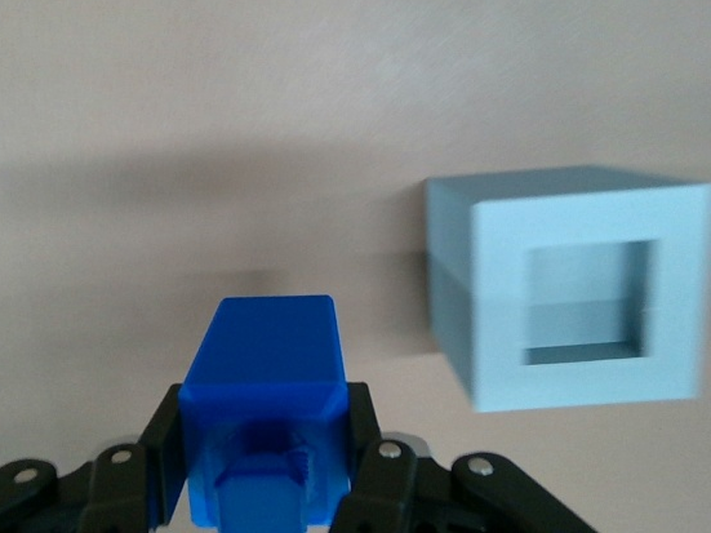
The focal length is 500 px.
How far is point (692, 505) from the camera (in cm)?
31.2
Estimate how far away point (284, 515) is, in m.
0.118
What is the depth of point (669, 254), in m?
0.200
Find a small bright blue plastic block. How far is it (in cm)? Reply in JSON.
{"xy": [265, 400], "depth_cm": 13.1}
